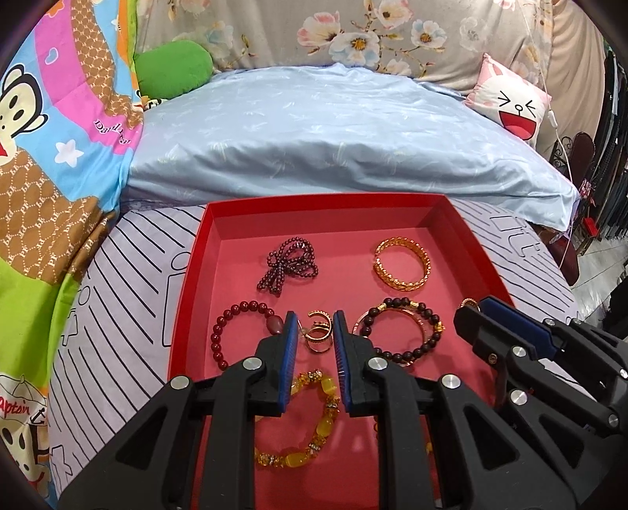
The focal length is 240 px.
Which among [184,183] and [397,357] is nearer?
[397,357]

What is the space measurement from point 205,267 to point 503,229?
1.229 ft

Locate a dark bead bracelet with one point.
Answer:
(400, 334)

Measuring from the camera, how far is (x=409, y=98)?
0.605 m

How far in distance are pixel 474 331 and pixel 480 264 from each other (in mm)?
102

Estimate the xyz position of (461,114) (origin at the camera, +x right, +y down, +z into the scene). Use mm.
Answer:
(504, -479, 608)

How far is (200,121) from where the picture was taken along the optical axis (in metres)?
0.388

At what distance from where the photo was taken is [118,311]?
176 mm

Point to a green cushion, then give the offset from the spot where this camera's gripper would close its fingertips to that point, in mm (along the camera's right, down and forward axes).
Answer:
(173, 75), offset (-507, -681, 442)

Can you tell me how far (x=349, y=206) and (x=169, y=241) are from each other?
19.9 cm

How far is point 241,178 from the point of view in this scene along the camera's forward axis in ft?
1.122

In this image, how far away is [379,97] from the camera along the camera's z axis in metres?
0.553

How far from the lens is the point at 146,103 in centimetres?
53.8

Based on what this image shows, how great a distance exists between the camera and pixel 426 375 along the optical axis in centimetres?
15.3

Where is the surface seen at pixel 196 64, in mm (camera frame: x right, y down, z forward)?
(-453, -732, 629)

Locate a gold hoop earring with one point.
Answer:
(320, 316)

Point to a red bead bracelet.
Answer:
[236, 334]

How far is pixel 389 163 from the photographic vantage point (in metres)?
0.343

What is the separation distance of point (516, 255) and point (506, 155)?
34.6 centimetres

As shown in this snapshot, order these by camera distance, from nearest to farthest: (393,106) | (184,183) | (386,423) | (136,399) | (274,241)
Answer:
(386,423) < (136,399) < (274,241) < (184,183) < (393,106)

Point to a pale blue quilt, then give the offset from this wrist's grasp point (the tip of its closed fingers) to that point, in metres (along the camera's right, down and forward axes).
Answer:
(334,137), offset (0.030, -0.211, 0.203)

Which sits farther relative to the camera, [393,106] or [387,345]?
[393,106]

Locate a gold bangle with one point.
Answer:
(401, 269)
